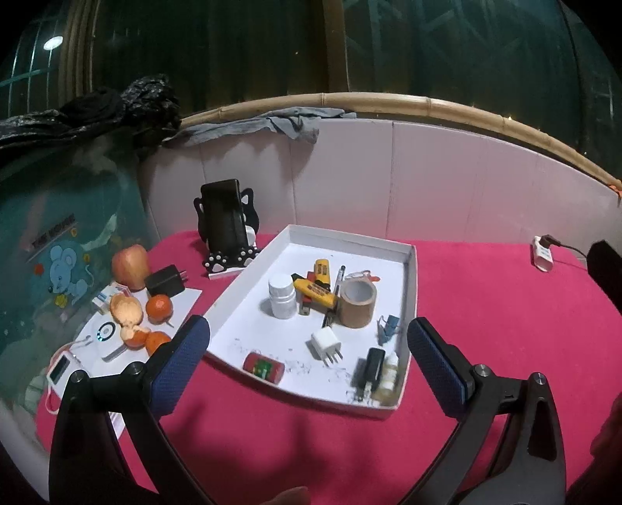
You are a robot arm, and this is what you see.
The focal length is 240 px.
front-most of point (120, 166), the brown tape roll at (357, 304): the brown tape roll at (357, 304)
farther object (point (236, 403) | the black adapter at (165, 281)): the black adapter at (165, 281)
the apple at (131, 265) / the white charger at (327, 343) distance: 35.4 cm
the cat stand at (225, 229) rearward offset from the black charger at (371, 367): 18.0 cm
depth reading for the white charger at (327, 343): 25.9 cm
